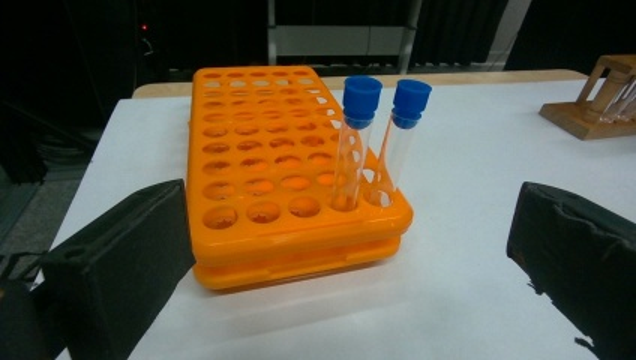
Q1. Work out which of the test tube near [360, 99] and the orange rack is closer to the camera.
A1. test tube

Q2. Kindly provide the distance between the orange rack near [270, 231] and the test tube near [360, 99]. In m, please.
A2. 0.079

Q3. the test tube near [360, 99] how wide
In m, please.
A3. 0.014

